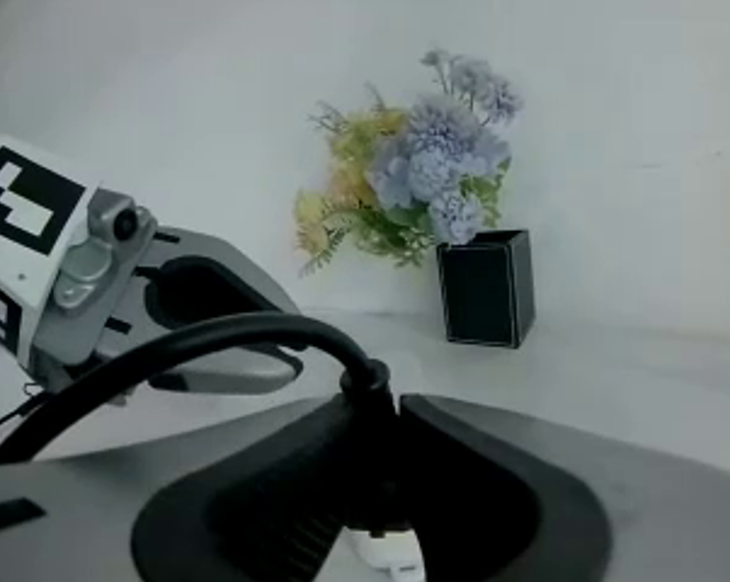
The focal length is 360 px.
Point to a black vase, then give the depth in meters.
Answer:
(486, 287), 0.398 meters

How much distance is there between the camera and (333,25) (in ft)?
1.555

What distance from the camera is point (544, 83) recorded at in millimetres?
396

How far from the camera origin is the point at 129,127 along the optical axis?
702 mm

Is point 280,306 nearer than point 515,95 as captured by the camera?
Yes

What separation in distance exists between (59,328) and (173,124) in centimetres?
65.7

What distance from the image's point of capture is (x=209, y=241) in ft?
0.754

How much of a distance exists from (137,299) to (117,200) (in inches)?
2.18

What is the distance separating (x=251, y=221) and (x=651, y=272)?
0.631m

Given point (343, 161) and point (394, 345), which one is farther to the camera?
point (394, 345)

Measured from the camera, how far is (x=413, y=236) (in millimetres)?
411

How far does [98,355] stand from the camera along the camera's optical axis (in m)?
0.158

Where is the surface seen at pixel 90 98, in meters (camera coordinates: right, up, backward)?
(-0.728, 0.465, -0.741)

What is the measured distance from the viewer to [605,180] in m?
0.405

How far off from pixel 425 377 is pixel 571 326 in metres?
0.210

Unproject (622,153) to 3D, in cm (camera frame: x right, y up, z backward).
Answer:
(33.2, 16.2, -38.7)

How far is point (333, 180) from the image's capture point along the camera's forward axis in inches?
14.55

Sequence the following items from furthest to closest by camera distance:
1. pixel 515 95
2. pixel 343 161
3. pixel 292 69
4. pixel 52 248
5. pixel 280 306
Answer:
pixel 292 69 > pixel 343 161 > pixel 515 95 > pixel 280 306 > pixel 52 248
